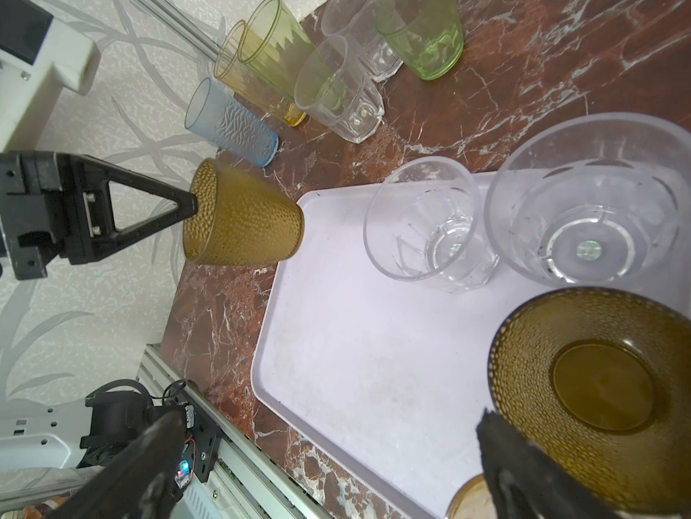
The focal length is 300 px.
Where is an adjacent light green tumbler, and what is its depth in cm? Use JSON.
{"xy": [418, 22], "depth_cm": 28.0}
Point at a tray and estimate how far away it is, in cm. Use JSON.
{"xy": [369, 369], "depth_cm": 29.8}
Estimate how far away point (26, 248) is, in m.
0.164
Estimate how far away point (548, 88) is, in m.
0.255
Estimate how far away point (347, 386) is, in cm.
31.1
